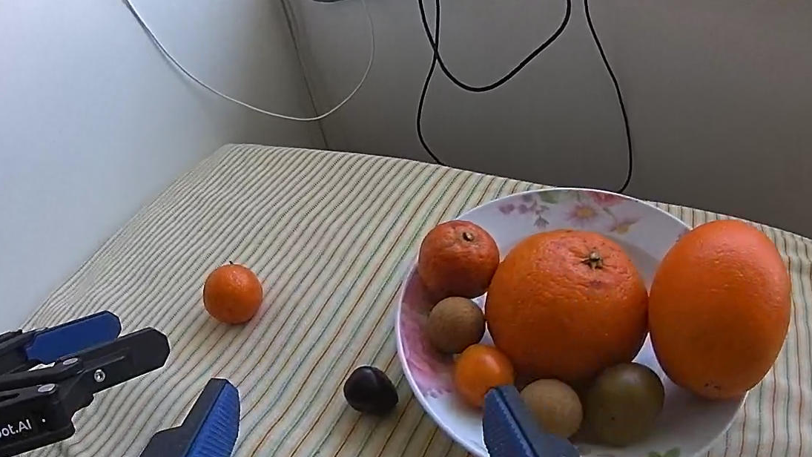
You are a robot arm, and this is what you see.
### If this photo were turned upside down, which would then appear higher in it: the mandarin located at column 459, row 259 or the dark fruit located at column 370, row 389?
the dark fruit

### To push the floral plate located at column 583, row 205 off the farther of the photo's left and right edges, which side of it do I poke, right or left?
right

